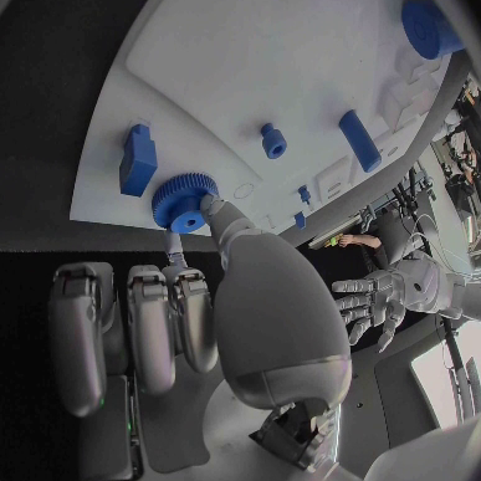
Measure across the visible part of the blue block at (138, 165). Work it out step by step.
Physical size ≈ 3.1 cm
Edge pixels: (132, 196), (147, 125)
Size in the image = √((147 - 132)² + (196 - 125)²) = 73 px
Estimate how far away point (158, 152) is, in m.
0.092
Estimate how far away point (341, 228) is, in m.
1.407
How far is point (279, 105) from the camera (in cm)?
7.4
